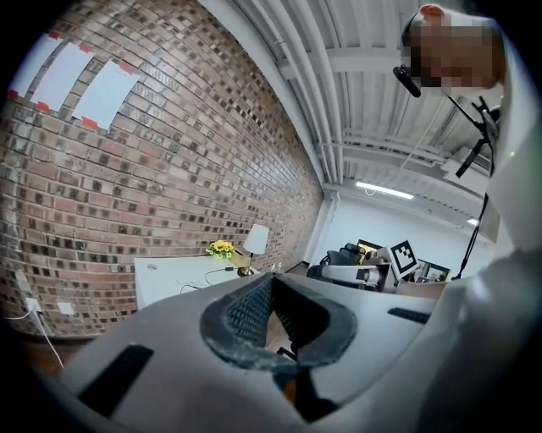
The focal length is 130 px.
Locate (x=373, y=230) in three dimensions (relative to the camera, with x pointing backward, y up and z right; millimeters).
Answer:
(-2985, -529, 2840)

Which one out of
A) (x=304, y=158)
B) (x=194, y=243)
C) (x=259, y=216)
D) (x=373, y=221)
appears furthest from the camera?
(x=373, y=221)

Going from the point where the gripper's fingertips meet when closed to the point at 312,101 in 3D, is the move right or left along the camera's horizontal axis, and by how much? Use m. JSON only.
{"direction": "right", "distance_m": 0.458}

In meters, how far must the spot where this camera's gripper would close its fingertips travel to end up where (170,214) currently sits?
0.791

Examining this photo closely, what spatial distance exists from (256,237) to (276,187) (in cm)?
81.7

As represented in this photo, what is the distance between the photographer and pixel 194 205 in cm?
74.7

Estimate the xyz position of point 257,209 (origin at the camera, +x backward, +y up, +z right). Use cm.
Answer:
(-129.5, 2.4, -14.4)

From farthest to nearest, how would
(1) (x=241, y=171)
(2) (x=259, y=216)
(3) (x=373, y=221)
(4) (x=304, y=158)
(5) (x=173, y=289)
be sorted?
(3) (x=373, y=221)
(4) (x=304, y=158)
(2) (x=259, y=216)
(1) (x=241, y=171)
(5) (x=173, y=289)

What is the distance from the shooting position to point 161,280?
46.1 cm

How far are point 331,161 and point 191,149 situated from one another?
7.377 feet

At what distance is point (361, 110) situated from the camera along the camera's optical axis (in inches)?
49.94

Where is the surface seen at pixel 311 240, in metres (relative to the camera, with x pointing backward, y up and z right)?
(-3.706, -0.881, 1.213)

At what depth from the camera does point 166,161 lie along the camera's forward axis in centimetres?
53.4

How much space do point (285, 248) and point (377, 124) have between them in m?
2.535

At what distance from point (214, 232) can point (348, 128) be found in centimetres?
236.2

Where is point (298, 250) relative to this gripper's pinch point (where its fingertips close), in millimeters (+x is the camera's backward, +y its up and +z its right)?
(-2992, -940, 684)

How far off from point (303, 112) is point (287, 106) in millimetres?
768

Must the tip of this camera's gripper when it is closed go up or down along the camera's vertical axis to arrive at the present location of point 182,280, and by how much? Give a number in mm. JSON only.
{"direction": "down", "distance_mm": 301}

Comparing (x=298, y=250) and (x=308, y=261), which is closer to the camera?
(x=298, y=250)

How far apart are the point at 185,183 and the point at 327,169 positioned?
258.0cm

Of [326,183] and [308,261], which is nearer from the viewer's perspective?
[326,183]

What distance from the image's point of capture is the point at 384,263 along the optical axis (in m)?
0.176

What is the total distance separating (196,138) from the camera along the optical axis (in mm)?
624

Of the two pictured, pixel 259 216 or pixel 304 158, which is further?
pixel 304 158

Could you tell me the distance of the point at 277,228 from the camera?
5.905 ft

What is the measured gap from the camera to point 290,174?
166.8 cm

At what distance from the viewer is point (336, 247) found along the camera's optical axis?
10.859ft
